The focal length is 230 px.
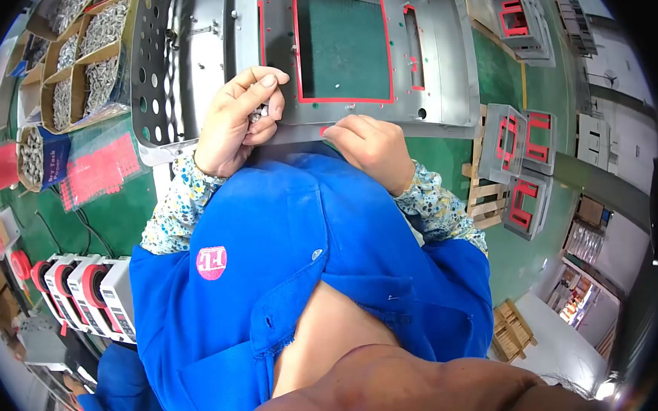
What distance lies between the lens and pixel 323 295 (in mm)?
169

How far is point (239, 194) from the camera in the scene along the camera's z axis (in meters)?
0.20

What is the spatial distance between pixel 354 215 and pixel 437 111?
1.371 feet

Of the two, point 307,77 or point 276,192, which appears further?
point 307,77

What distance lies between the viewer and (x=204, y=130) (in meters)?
0.18

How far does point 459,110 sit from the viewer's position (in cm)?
47.7

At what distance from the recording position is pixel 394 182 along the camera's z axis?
0.864 feet

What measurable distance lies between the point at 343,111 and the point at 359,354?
409mm

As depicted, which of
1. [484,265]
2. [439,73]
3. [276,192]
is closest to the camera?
[276,192]

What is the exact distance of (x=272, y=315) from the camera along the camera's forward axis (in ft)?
0.43

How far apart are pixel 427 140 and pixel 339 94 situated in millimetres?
1292

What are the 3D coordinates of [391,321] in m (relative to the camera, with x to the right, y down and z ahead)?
(0.047, 0.084, 0.150)

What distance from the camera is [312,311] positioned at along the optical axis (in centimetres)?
15.9

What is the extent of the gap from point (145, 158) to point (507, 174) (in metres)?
2.17

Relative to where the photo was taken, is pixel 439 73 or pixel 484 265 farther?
pixel 439 73

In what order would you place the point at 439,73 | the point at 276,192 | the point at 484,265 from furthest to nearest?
1. the point at 439,73
2. the point at 484,265
3. the point at 276,192

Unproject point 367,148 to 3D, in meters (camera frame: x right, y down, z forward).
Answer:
(0.040, -0.058, 0.231)

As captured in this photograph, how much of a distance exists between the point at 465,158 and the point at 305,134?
1.78 m

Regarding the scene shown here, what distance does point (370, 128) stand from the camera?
23.4 centimetres

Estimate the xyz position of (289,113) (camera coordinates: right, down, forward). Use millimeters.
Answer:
(-67, -162, 380)

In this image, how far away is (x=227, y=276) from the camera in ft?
0.55

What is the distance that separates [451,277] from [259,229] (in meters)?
0.21
